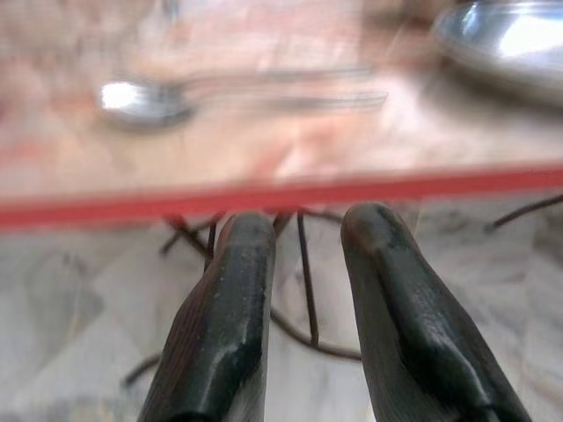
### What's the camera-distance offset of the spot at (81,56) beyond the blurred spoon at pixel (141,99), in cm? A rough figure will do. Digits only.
15

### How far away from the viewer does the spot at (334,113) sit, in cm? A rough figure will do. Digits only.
23

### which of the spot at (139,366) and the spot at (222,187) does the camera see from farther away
spot at (139,366)

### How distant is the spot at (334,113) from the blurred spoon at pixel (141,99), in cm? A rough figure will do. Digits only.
12

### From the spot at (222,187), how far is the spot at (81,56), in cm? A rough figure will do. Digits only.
31

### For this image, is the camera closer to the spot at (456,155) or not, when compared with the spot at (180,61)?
Yes

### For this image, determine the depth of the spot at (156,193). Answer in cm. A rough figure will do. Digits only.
17

